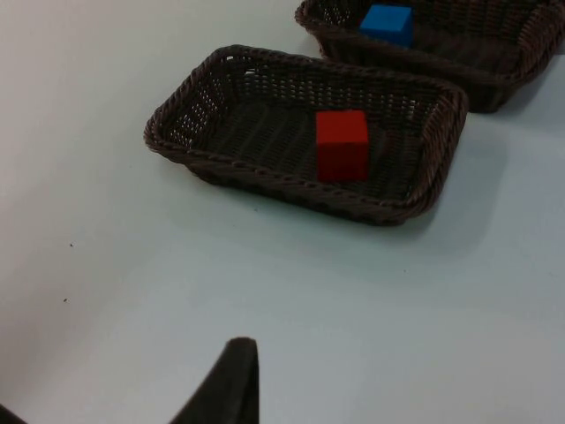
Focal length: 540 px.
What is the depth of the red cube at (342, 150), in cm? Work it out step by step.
True span ≈ 6.9 cm
Endpoints: (341, 110), (344, 181)
Apparent span = √((344 - 341)² + (181 - 110)²) = 71 px
Depth = focal length · true span / apparent span = 540 · 6.9 / 71 = 52.5 cm
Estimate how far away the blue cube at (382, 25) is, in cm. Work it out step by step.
True span ≈ 6.3 cm
Endpoints: (360, 23), (412, 28)
Apparent span = √((412 - 360)² + (28 - 23)²) = 52 px
Depth = focal length · true span / apparent span = 540 · 6.3 / 52 = 65.4 cm
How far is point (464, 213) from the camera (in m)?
0.51
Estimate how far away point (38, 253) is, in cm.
51.5
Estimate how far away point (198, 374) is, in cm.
42.0
